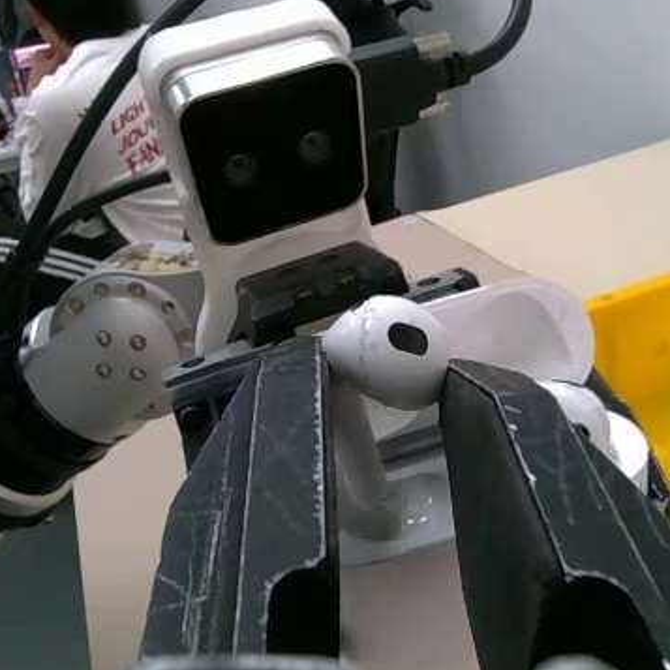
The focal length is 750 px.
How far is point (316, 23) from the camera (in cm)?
16.5
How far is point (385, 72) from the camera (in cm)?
18.2
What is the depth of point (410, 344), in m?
0.101
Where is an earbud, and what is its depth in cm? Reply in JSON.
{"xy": [385, 348], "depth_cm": 9.9}
